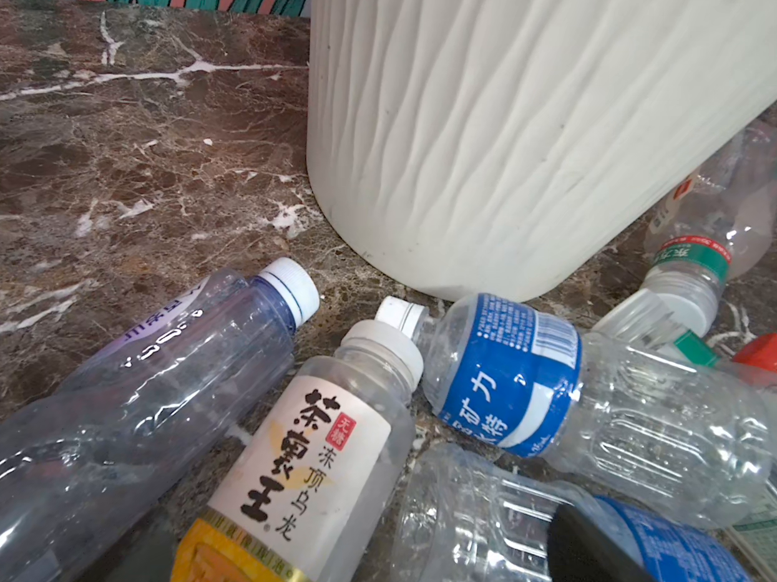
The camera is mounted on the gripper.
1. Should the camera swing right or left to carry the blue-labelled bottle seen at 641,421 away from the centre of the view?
left
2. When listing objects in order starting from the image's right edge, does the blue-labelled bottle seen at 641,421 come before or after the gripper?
before
